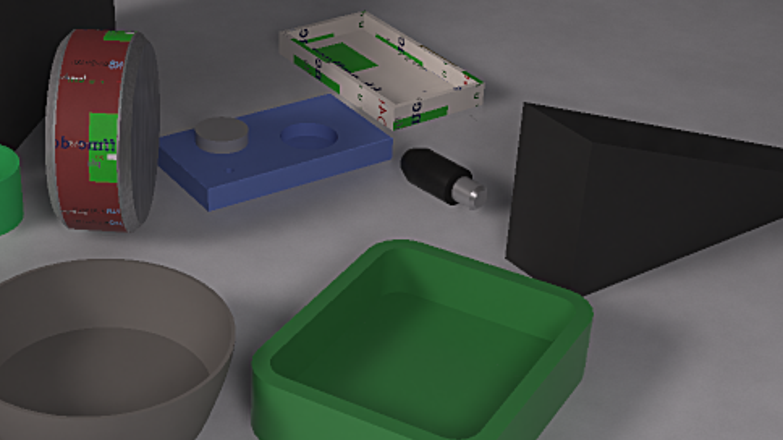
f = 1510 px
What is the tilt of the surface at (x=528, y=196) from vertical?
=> Approx. 0 degrees
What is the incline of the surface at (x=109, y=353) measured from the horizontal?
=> Approx. 0 degrees
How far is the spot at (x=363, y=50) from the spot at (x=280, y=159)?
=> Approx. 14.6 centimetres
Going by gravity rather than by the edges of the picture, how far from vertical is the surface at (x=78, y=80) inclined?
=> Approx. 56 degrees
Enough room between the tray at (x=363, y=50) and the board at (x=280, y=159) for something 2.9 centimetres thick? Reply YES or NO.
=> NO
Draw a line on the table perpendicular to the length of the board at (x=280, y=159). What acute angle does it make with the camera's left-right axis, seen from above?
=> Approx. 53 degrees
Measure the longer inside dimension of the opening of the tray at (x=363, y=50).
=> Approx. 9.9 centimetres
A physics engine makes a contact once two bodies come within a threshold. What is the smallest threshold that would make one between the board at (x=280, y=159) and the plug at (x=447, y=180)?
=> Approx. 1.8 centimetres
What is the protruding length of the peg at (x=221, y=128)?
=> Approx. 0.6 centimetres
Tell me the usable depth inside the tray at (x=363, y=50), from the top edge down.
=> Approx. 0.9 centimetres
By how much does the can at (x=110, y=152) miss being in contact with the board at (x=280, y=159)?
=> Approx. 1.1 centimetres
